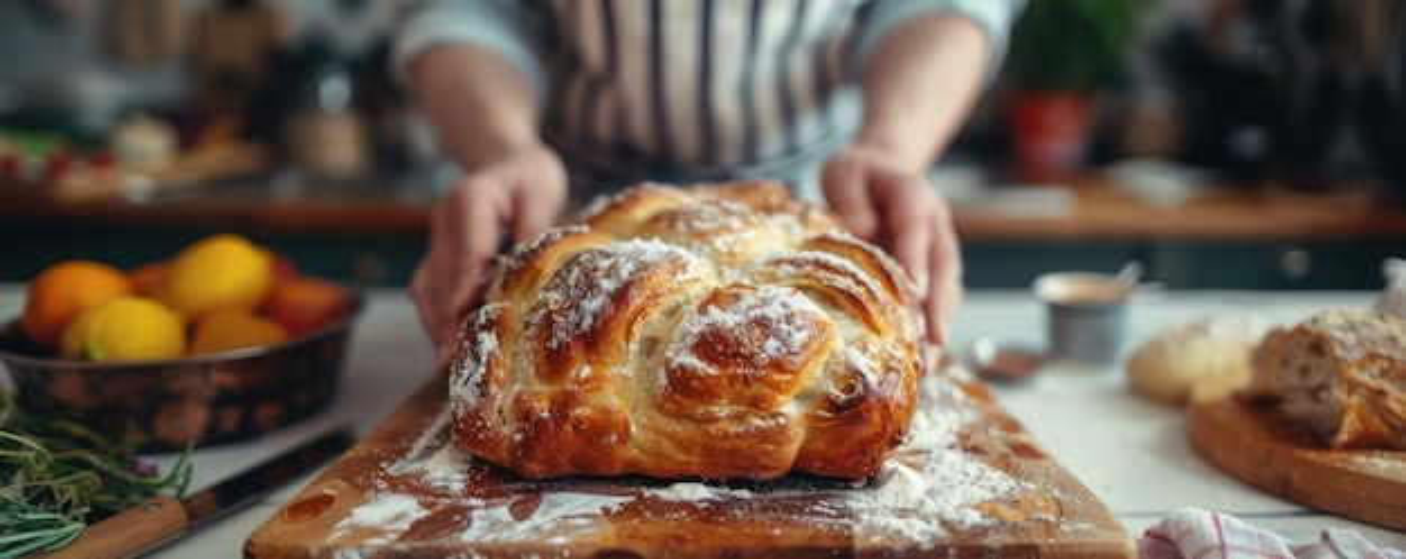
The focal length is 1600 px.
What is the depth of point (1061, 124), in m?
2.35
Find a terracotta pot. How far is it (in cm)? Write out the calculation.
Position in the image: (1050, 131)
Edge pixels: (1029, 178), (1067, 93)
Size in pixels = sqrt((1067 - 1029)^2 + (178 - 93)^2) = 93 px
True size ≈ 13.8 cm
Depth = focal length * true size / size in pixels = 1600 * 13.8 / 93 = 237.4 cm
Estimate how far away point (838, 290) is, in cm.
88.5
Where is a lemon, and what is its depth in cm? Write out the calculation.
Position in the image: (124, 331)
Edge pixels: (64, 335), (185, 326)
Size in pixels = sqrt((185 - 64)^2 + (335 - 326)^2) = 121 px
True size ≈ 7.4 cm
Depth = focal length * true size / size in pixels = 1600 * 7.4 / 121 = 97.9 cm
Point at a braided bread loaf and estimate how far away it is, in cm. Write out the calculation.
Position in the image: (692, 344)
Edge pixels: (454, 362), (921, 331)
Size in pixels = sqrt((921 - 454)^2 + (362 - 331)^2) = 468 px
True size ≈ 25.3 cm
Depth = focal length * true size / size in pixels = 1600 * 25.3 / 468 = 86.5 cm
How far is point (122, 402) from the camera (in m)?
0.97
